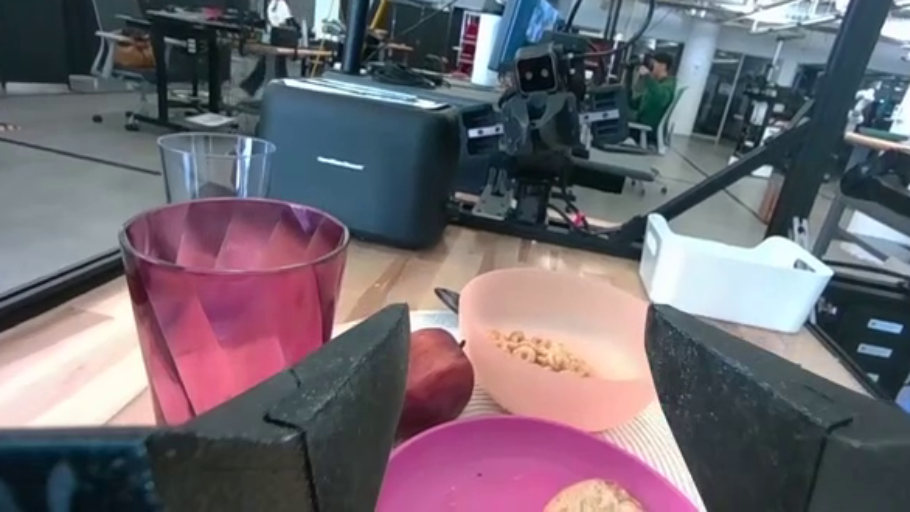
With depth held fixed, what translation aligns the gripper with the fruit at (440, 370)?
(A) right 4cm / up 13cm
(B) left 4cm / up 13cm
(C) left 4cm / down 13cm
(D) right 4cm / down 13cm
C
Quick one: lateral offset from the jaws to the pink tumbler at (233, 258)?
(A) left 14cm
(B) right 14cm
A
Quick check: fingertips to the pink tumbler, along the approach axis, how far?
(A) 24cm
(B) 77cm
(C) 43cm
(D) 13cm
D
If we only count the gripper's forward direction, how far is the fruit at (440, 370) from the fingertips?
(A) 17cm
(B) 5cm
(C) 8cm
(D) 12cm
A
